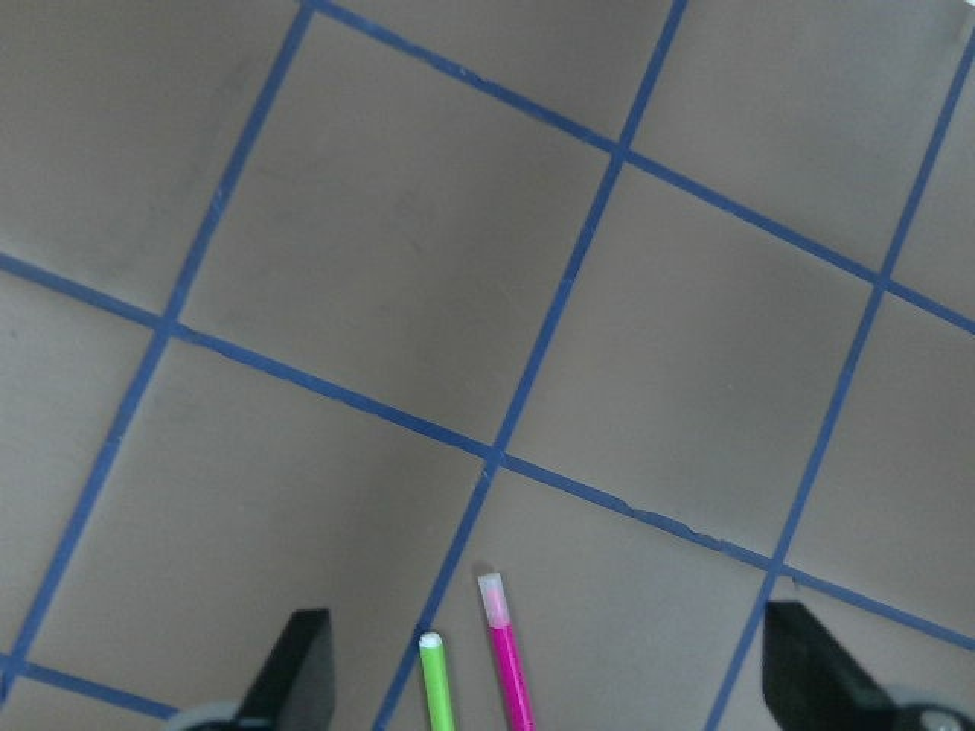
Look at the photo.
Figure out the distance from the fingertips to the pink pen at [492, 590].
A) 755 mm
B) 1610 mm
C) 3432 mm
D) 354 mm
D) 354 mm
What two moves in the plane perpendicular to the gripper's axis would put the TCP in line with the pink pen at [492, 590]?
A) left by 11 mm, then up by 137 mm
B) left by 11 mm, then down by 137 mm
B) left by 11 mm, then down by 137 mm
